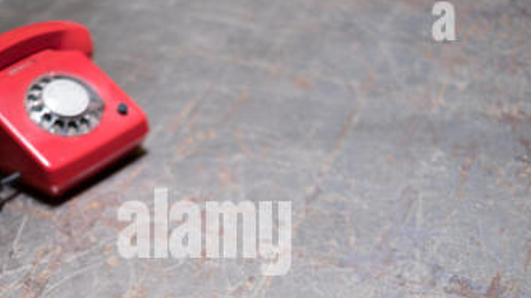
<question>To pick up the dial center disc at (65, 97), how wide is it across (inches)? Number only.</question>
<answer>2</answer>
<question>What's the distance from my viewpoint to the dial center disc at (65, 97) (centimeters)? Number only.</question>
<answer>122</answer>
